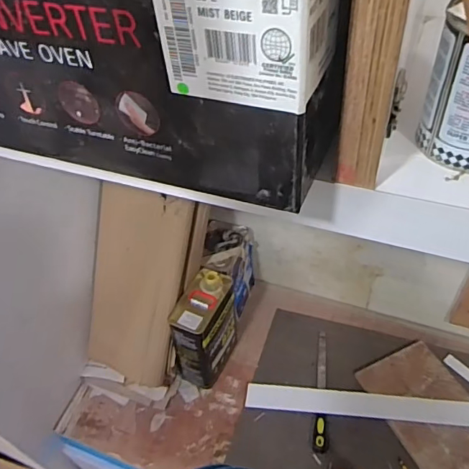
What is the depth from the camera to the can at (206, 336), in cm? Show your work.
Edges: (198, 271), (210, 388)
Real size parallel to the image plane ≈ 28.2 cm
Size in the image = sqrt((210 - 198)^2 + (388 - 271)^2) = 118 px
Focal length ≈ 460 px
Distance = focal length * real size / size in the image = 460 * 28.2 / 118 = 109.9 cm
